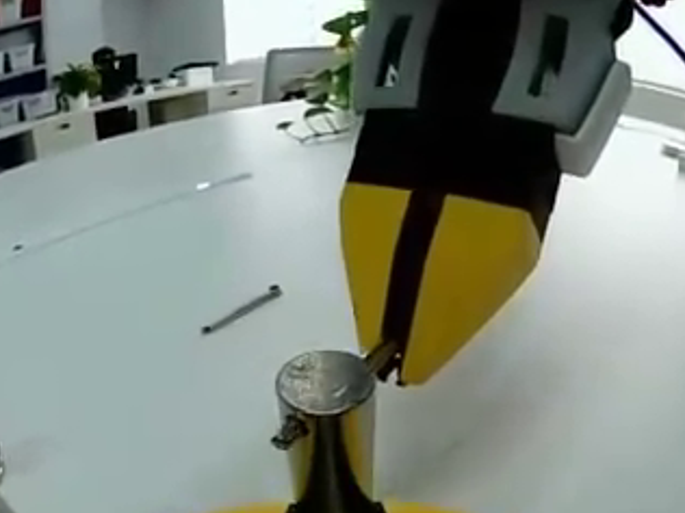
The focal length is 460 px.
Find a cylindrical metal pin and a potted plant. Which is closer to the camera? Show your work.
Cylindrical metal pin: pixel (324, 386), depth ≈ 9.0 cm
Potted plant: pixel (76, 83), depth ≈ 267.7 cm
Compare the depths: 9.0 < 267.7
Closer: cylindrical metal pin
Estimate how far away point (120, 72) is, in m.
3.087
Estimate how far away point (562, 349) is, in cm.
19.7
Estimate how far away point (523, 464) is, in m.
0.142
